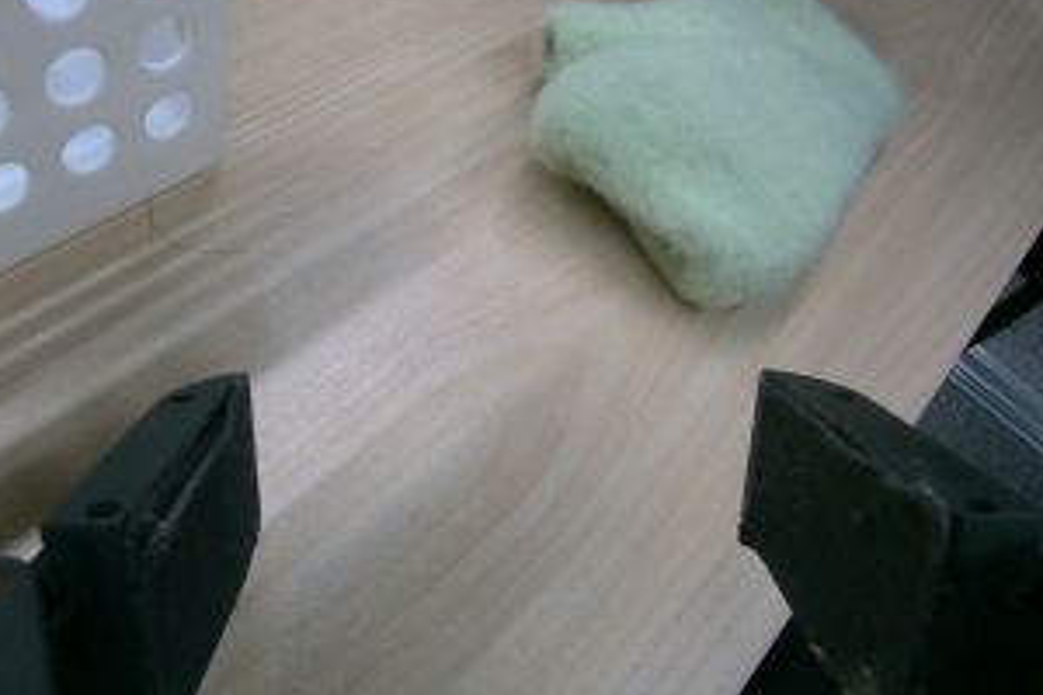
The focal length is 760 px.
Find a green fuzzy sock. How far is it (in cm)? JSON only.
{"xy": [717, 109], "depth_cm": 16.2}
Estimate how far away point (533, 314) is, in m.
0.156
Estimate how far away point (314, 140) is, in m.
0.164
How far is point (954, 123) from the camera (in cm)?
23.2
